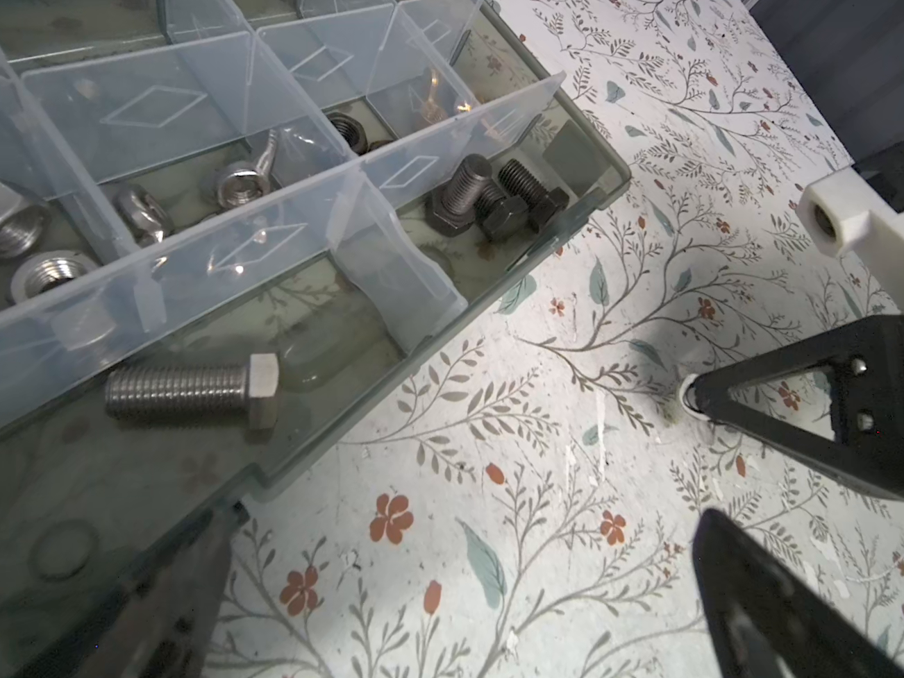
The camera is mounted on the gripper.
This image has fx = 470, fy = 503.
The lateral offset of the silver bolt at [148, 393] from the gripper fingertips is 9.6 cm to the left.
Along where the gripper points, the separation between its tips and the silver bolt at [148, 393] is 5.0 cm.
